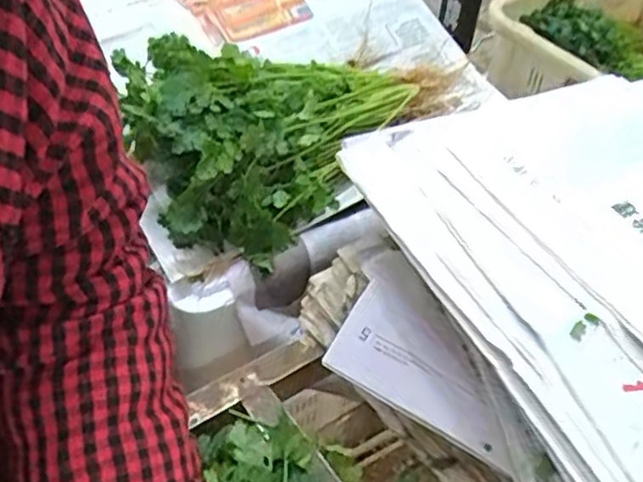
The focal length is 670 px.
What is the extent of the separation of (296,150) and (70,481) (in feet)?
1.117

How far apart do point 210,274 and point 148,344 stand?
7.03 inches

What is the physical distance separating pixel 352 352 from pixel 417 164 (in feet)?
0.456

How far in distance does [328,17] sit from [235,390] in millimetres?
416

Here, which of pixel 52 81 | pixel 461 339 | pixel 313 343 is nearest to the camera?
pixel 52 81

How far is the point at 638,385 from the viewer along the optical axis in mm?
346

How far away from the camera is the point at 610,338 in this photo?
1.188ft

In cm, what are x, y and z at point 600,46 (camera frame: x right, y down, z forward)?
(45.2, -31.6, 108.6)

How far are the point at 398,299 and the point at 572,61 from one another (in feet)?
2.148

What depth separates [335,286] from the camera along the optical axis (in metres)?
0.519

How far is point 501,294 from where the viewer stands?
0.388 metres

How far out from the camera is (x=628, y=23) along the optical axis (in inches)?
47.60

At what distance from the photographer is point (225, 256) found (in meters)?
0.568

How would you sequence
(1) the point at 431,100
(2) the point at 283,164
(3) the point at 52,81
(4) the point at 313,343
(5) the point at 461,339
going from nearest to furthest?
(3) the point at 52,81
(5) the point at 461,339
(4) the point at 313,343
(2) the point at 283,164
(1) the point at 431,100

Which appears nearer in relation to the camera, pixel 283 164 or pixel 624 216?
pixel 624 216

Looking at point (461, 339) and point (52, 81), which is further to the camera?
point (461, 339)

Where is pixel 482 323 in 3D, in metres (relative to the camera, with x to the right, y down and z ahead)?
(0.091, 0.047, 0.378)

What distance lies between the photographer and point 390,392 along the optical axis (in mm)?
449

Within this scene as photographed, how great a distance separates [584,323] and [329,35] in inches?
17.66

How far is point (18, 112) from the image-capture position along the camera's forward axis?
9.77 inches

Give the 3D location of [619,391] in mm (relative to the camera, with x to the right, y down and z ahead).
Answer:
(154, 78, 345)

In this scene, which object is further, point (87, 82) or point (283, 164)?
point (283, 164)

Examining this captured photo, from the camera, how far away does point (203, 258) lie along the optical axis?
0.559 m
